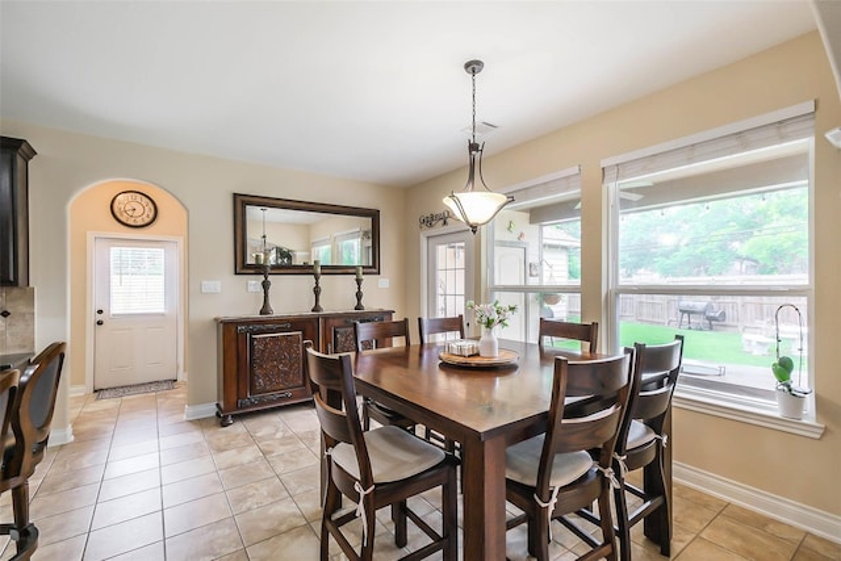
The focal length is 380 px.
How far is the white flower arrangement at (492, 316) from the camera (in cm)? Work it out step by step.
Edges: (467, 309), (517, 306)
True size ≈ 27.4 cm
Apparent size = √((517 - 467)² + (309 - 306)²) = 50 px
Depth = focal length · true size / apparent size = 380 · 27.4 / 50 = 208.2 cm
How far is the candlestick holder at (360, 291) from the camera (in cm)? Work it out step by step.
Edges: (359, 276), (359, 310)
True size ≈ 39.5 cm
Apparent size = 310 - 276 = 34 px
Depth = focal length · true size / apparent size = 380 · 39.5 / 34 = 441.5 cm
